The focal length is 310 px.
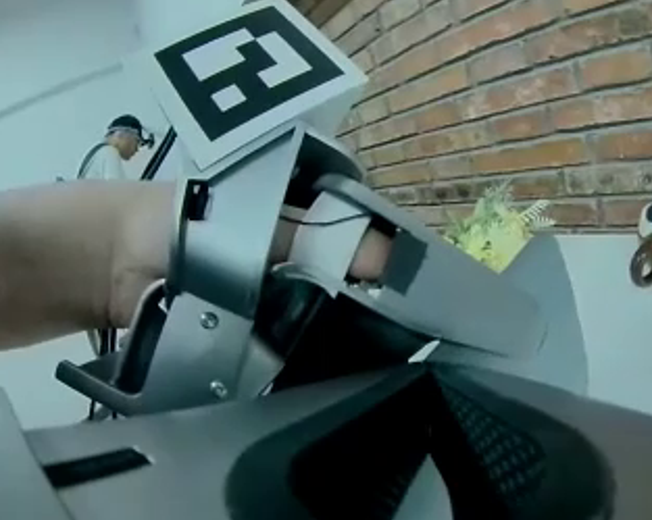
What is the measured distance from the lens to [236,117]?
0.114 metres

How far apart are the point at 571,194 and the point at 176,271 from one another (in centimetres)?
56.8

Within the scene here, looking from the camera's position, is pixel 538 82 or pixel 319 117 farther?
pixel 538 82

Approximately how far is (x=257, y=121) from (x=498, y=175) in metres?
0.557

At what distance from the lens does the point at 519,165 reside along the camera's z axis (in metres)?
0.479

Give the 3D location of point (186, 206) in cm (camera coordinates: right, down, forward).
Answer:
(-5.1, -1.8, 11.6)

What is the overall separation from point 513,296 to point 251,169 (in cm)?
11.5

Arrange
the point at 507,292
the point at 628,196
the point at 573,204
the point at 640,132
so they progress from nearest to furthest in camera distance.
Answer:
the point at 507,292 → the point at 640,132 → the point at 628,196 → the point at 573,204

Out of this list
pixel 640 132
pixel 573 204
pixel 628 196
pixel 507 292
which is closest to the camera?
pixel 507 292

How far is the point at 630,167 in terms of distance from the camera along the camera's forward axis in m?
0.313

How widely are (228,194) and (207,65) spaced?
57mm

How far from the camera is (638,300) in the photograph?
211 millimetres

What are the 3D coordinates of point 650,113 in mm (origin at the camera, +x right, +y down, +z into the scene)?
(434, -198, 249)

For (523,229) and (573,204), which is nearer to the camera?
(523,229)

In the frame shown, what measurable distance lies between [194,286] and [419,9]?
63.1 cm

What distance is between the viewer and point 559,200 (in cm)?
44.7

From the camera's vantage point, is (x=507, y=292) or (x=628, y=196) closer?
(x=507, y=292)

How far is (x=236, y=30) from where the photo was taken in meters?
0.122

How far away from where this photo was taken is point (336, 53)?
0.116 m

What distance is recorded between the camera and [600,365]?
0.636 ft

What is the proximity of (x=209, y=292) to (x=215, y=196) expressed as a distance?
0.035 metres

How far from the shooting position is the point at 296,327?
0.444 ft

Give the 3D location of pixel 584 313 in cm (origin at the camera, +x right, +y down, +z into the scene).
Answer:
(25.0, 6.4, 24.6)
